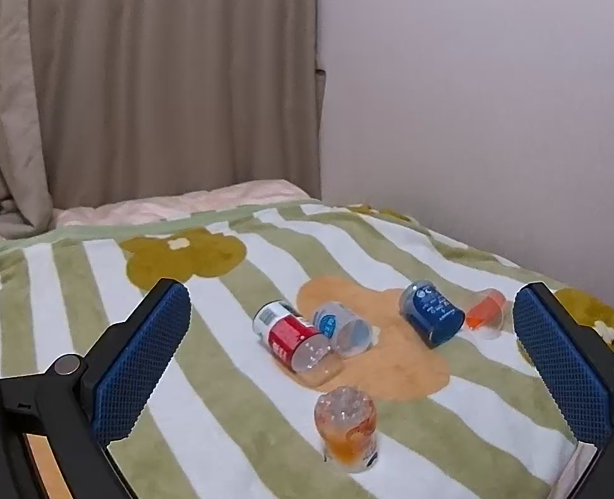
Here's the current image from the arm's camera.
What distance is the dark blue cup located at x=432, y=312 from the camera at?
Roughly 21 inches.
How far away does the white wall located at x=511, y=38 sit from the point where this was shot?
Estimated at 27 inches.
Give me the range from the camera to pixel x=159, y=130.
Roughly 42 inches from the viewpoint.
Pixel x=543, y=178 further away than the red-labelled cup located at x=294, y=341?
Yep
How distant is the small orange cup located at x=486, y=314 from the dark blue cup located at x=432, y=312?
4 inches
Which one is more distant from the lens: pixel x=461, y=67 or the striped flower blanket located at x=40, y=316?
Pixel x=461, y=67, I'd say.
